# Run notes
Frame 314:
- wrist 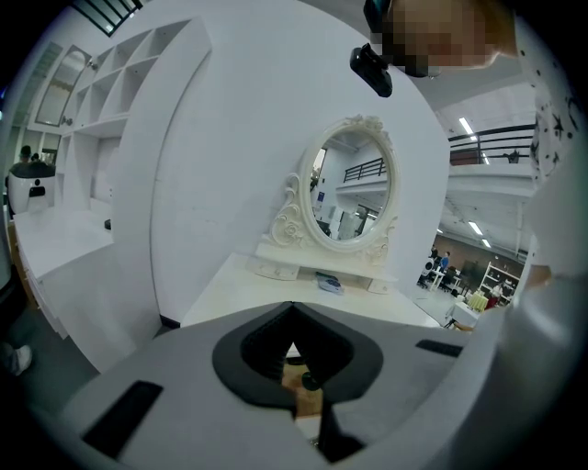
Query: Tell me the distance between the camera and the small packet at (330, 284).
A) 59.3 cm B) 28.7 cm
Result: A) 59.3 cm
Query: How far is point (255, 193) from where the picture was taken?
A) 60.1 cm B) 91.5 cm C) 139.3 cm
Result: A) 60.1 cm
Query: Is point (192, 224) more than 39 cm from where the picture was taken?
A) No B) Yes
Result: B) Yes
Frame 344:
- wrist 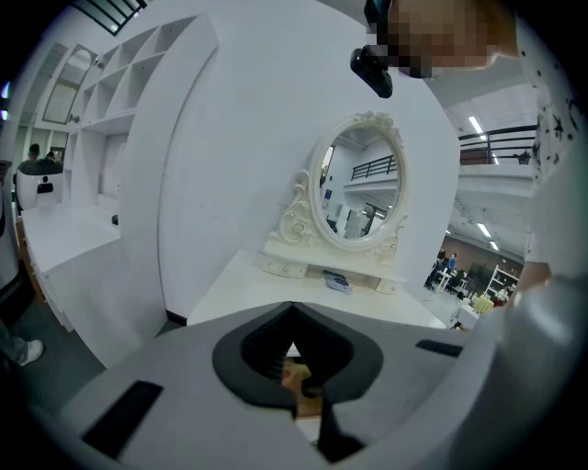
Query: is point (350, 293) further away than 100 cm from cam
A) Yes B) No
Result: B) No
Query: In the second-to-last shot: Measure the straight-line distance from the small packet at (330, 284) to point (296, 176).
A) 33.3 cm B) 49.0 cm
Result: B) 49.0 cm
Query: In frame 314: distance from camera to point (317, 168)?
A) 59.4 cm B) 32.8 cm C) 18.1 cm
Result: A) 59.4 cm
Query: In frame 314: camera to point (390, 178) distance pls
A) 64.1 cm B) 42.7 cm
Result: A) 64.1 cm
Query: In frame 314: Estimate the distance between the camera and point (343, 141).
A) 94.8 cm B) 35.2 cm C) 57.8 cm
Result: C) 57.8 cm
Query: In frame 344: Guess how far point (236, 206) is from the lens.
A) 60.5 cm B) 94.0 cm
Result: A) 60.5 cm
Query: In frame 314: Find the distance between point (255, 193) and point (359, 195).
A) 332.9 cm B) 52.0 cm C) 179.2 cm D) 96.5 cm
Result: B) 52.0 cm
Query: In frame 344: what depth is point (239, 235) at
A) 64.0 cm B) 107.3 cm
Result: A) 64.0 cm
